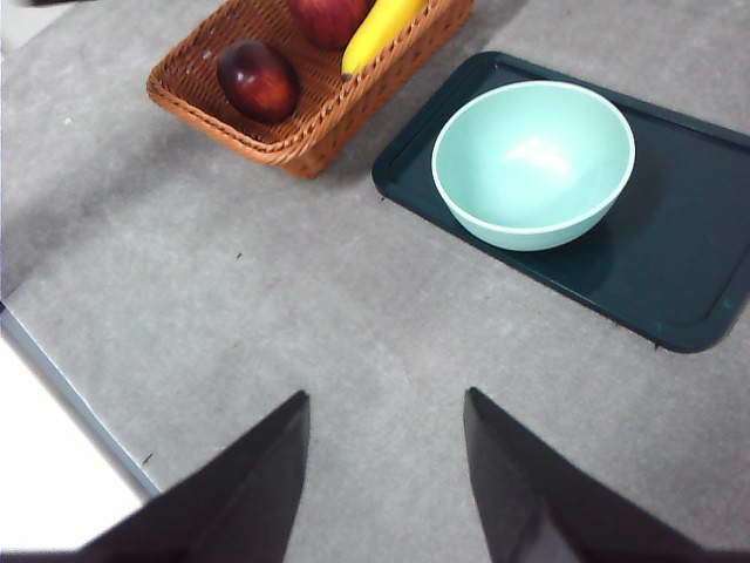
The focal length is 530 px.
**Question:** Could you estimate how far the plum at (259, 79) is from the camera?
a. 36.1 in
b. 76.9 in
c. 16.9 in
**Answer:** c. 16.9 in

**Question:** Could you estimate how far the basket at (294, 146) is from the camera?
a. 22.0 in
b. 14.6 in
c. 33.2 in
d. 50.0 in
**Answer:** b. 14.6 in

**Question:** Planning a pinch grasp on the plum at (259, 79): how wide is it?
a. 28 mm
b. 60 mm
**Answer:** b. 60 mm

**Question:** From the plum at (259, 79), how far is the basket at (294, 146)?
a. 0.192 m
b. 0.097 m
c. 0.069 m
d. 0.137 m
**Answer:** b. 0.097 m

